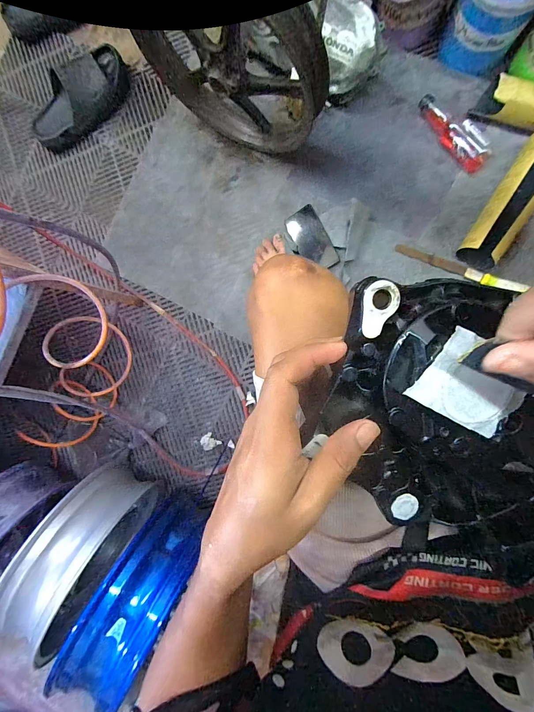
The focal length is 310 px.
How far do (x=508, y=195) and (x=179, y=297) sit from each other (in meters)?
0.753

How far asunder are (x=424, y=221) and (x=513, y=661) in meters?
0.759

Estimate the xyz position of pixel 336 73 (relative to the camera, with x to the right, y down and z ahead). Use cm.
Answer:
(14.5, -59.3, 65.9)

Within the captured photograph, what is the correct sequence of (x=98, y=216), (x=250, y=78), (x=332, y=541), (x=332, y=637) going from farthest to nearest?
(x=98, y=216), (x=250, y=78), (x=332, y=541), (x=332, y=637)

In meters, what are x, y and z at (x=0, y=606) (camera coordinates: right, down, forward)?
(-0.432, 0.407, 0.510)

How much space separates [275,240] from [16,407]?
73.7 centimetres

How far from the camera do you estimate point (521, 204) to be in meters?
0.631

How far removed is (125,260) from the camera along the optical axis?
0.800 meters

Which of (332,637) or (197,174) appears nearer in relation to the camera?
(332,637)

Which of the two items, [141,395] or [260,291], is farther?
[141,395]

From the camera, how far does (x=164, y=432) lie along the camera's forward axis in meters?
0.826

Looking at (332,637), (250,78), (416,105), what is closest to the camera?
(332,637)

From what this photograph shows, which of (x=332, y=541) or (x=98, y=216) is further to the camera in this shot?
(x=98, y=216)

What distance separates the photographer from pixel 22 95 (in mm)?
821

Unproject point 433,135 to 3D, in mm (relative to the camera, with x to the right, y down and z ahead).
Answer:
(372, -493, 703)

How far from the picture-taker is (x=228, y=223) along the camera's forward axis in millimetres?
783

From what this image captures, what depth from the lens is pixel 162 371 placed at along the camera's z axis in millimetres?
829

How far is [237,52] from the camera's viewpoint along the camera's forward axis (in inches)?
21.77

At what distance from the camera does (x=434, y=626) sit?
250mm

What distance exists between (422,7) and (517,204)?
432 millimetres

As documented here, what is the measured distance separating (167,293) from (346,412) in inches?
27.28

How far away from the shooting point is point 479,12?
22.57 inches

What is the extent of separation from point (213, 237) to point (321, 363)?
69.6 centimetres
